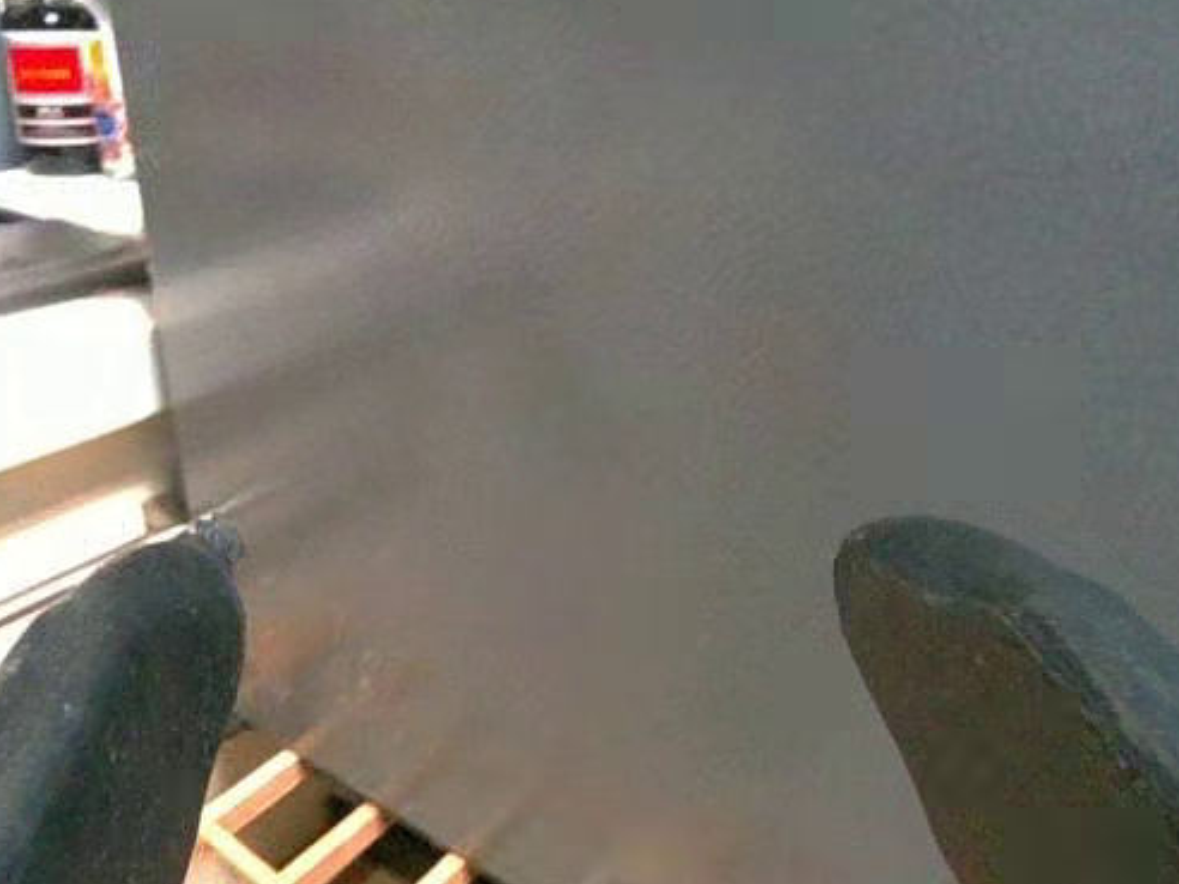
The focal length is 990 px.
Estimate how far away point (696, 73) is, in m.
0.190
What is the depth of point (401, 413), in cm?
27.7
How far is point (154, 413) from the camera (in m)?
0.354
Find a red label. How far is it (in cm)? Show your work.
Pixel: (39, 68)
Endpoints: (10, 70), (85, 70)
Size in pixels = 85 - 10 = 75 px
True size ≈ 4.5 cm
Depth = focal length * true size / size in pixels = 990 * 4.5 / 75 = 59.4 cm
